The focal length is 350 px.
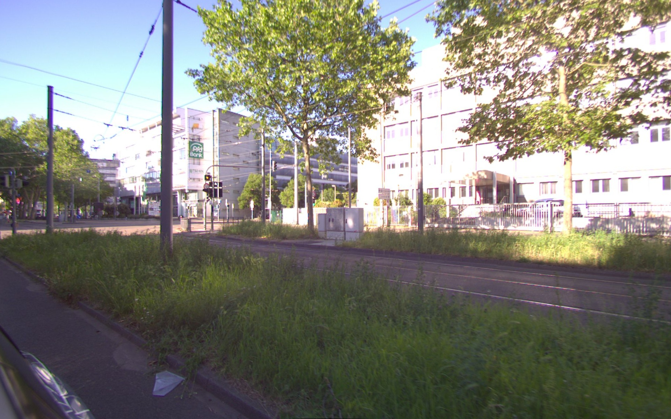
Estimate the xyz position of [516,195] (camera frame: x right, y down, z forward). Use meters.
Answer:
(22.09, -1.48, 41.41)

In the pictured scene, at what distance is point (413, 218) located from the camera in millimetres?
31944

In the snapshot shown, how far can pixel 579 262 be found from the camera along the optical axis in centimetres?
869

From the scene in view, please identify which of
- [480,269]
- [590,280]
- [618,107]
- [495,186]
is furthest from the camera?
[495,186]

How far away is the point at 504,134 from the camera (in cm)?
1610

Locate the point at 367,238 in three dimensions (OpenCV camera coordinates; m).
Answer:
(1.56, 1.22, 14.50)

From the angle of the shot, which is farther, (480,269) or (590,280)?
(480,269)

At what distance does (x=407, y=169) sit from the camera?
5203 centimetres

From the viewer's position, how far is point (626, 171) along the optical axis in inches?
1380

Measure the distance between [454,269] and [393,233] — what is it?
549 centimetres

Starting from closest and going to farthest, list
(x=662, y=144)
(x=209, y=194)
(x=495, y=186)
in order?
(x=209, y=194) → (x=662, y=144) → (x=495, y=186)

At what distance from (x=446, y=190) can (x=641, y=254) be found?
31497 mm

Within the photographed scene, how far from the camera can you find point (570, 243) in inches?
374

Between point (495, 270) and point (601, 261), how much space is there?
248 centimetres

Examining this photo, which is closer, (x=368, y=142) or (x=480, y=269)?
(x=480, y=269)

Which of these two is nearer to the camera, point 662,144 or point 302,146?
point 302,146

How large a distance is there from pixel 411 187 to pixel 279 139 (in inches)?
1280

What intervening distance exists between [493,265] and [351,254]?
16.1 ft

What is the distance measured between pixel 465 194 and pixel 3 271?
50354mm

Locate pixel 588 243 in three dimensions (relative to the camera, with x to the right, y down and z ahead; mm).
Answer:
(7066, 923, 9534)

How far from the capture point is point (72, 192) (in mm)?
64859

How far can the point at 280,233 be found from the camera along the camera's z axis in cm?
1844

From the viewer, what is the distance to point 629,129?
982 cm
